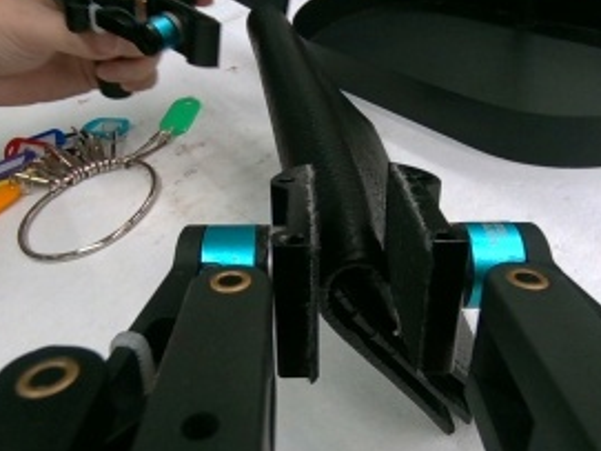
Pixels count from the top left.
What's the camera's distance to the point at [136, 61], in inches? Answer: approximately 11.8 in
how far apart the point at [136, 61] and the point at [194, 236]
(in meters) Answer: approximately 0.247 m
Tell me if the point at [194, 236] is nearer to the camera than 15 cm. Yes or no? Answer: yes
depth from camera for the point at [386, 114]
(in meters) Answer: approximately 0.305 m
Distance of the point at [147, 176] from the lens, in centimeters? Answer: approximately 31.3 cm
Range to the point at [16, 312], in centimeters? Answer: approximately 24.5 cm
